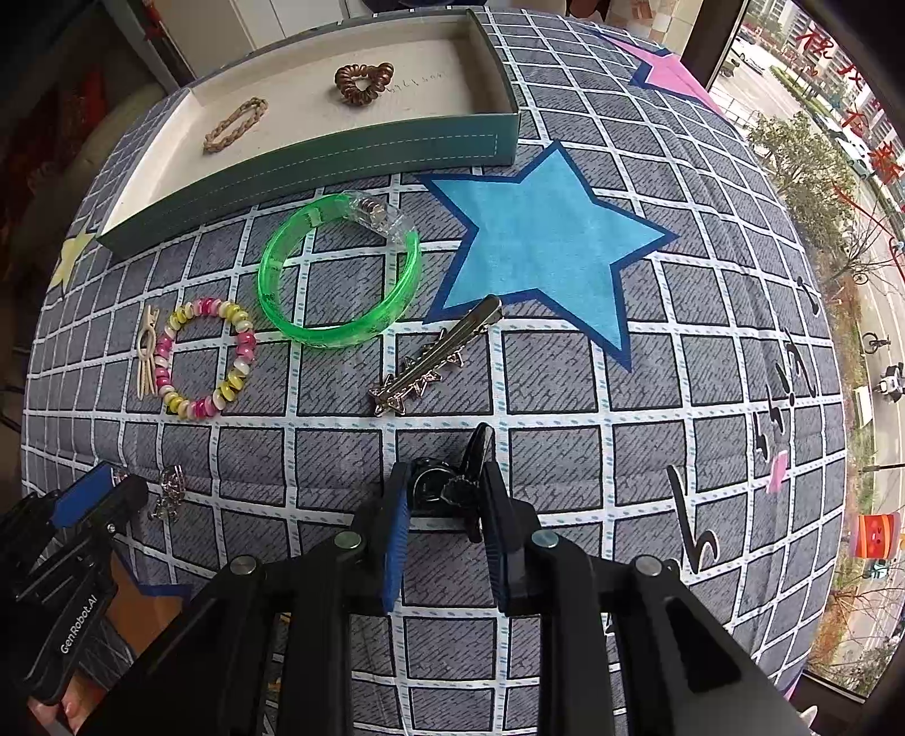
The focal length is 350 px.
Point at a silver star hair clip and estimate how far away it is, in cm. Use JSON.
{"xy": [435, 356], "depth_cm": 13.5}
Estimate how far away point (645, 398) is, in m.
0.130
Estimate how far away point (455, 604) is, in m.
0.119
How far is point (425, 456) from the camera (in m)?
0.131
